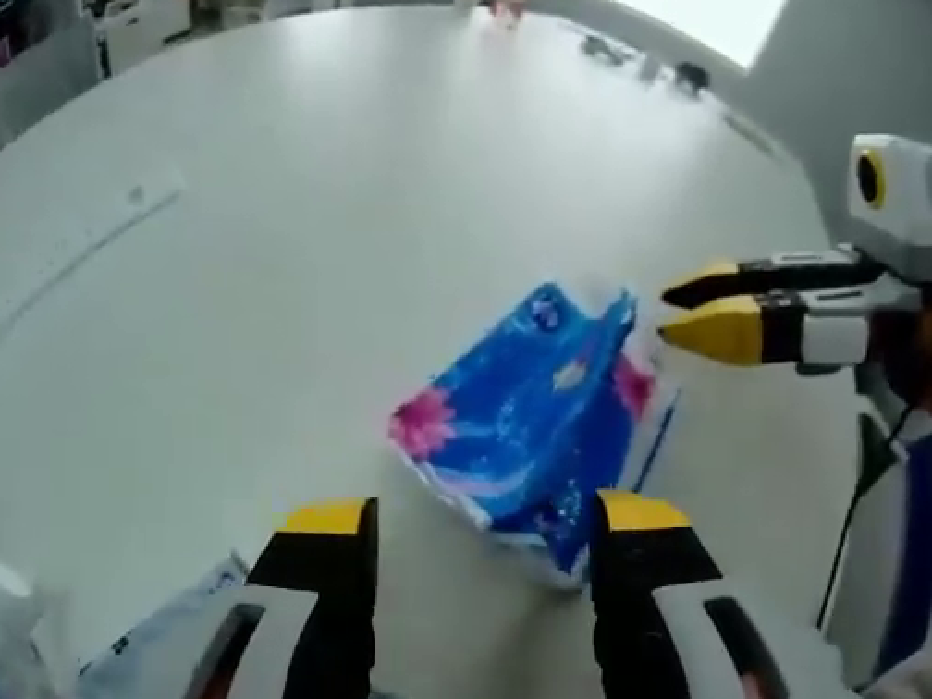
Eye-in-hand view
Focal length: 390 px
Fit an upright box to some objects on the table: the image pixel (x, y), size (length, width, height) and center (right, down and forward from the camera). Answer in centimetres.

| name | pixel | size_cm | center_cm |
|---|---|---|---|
| blue floral plastic bag | [559, 404] | [14.3, 10.8, 4.0] | [4.8, 2.6, 17.4] |

